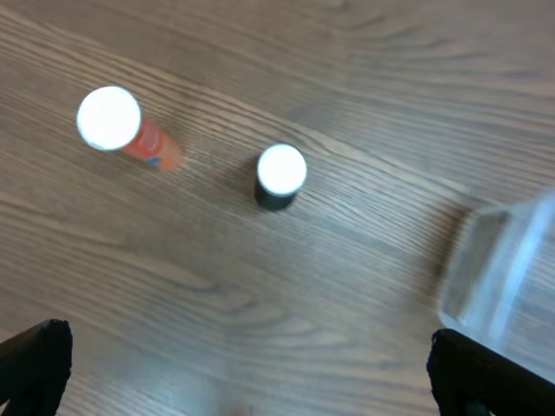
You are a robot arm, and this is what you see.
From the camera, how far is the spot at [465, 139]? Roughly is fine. 35 cm
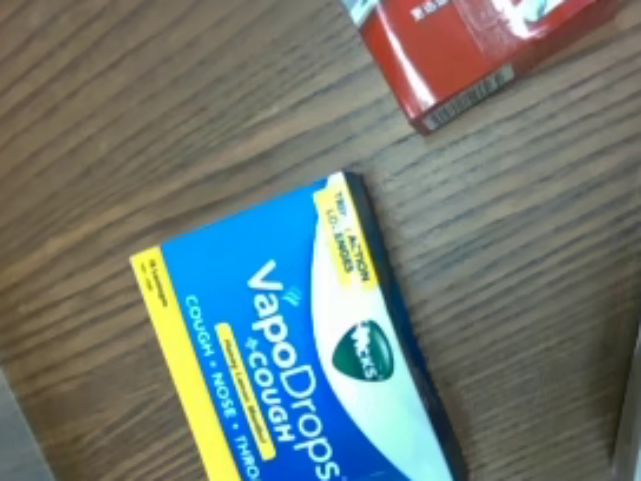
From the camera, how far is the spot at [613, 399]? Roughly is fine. 25 cm
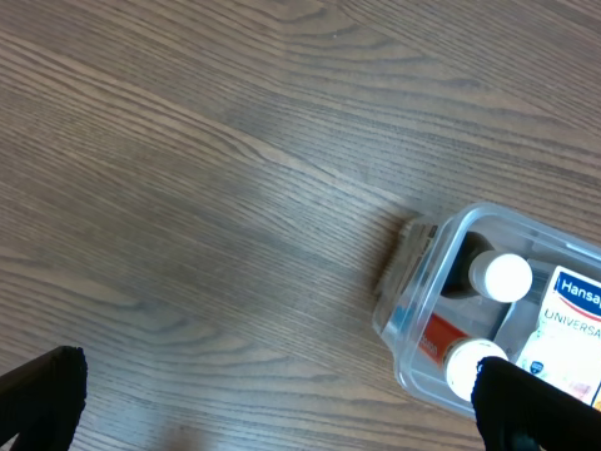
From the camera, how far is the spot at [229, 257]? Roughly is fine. 34 cm
